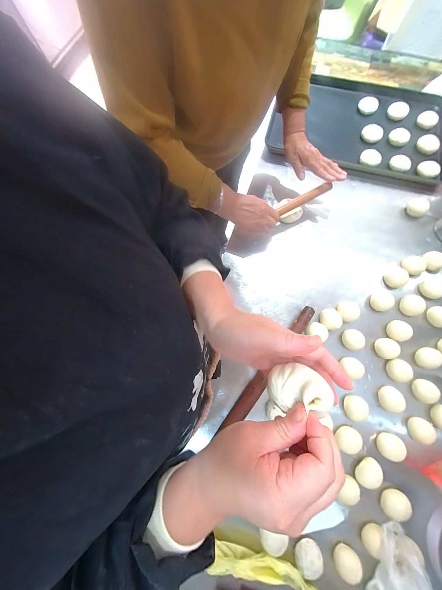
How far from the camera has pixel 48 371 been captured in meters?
0.12

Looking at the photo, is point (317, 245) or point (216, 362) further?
point (317, 245)

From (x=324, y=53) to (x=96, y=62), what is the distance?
5.917 ft

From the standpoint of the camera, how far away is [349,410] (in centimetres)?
49.1

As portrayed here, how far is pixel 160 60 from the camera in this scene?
0.28 meters

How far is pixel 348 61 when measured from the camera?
4.260ft

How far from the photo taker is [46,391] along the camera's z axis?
121 mm

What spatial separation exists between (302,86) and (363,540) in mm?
1057

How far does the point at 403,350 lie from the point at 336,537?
1.562ft

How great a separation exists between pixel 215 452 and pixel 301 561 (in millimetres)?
488

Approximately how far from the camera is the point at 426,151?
739 mm

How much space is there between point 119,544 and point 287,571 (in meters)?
0.45

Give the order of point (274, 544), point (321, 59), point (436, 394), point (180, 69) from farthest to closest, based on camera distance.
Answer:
1. point (321, 59)
2. point (436, 394)
3. point (274, 544)
4. point (180, 69)

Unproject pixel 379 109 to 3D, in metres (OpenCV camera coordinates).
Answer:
(0.602, -0.703, 0.785)

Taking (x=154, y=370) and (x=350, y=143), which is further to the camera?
(x=350, y=143)

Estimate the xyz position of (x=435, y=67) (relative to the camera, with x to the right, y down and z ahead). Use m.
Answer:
(1.334, -1.415, 1.284)

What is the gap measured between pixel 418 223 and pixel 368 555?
0.89 metres

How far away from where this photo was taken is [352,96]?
816 millimetres

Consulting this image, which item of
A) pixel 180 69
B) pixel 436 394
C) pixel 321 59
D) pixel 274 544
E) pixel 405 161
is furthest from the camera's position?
pixel 321 59

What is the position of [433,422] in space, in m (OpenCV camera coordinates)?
(0.503, 0.301, 0.489)

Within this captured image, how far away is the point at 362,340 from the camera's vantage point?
1.694ft

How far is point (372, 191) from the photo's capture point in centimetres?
69.7

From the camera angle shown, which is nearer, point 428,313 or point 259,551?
point 259,551
